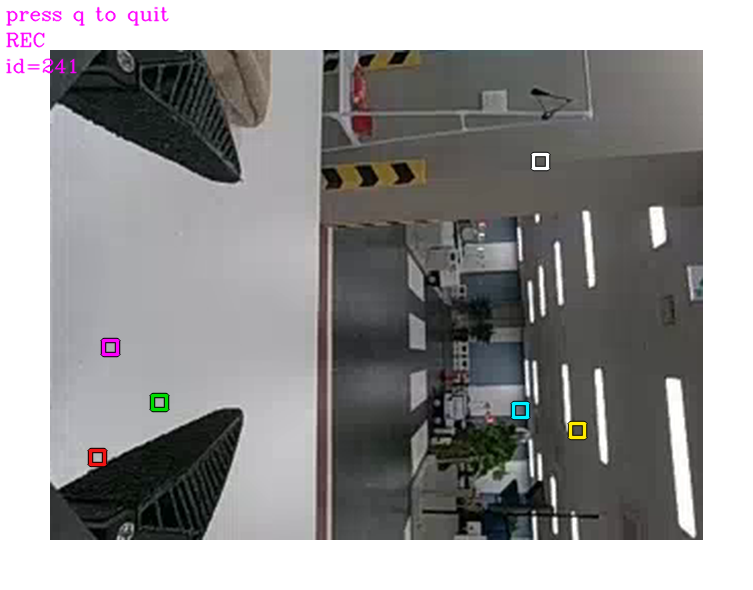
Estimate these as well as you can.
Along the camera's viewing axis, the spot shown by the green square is 0.3 metres out.
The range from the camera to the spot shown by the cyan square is 9.9 metres.
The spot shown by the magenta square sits 0.3 metres from the camera.
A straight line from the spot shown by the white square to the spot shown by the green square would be 2.1 metres long.
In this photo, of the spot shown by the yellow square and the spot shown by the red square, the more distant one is the spot shown by the yellow square.
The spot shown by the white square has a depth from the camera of 2.1 metres.
